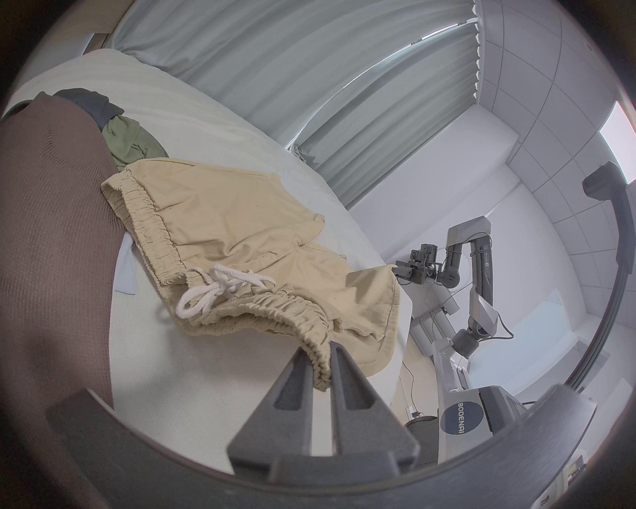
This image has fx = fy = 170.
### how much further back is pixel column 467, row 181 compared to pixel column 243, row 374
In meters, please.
Roughly 1.626 m.

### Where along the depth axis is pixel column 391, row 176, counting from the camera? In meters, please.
The depth is 2.095 m.

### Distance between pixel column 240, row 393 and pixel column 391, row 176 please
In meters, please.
The distance is about 2.542 m.

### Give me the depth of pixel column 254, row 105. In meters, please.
Maybe 0.848 m.

